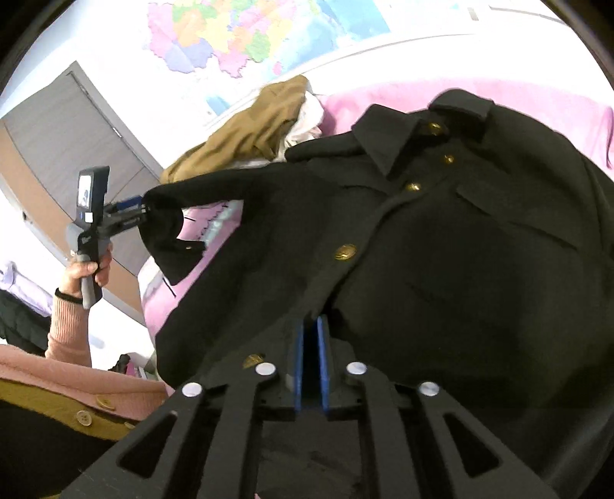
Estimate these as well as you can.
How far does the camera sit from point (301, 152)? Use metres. about 0.298 metres
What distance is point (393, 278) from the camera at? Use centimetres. about 14.4 centimetres
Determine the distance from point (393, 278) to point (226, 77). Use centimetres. about 64.2 centimetres
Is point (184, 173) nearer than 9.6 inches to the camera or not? no
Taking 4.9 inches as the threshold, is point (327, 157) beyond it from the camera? yes
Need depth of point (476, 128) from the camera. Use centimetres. about 16.2 centimetres
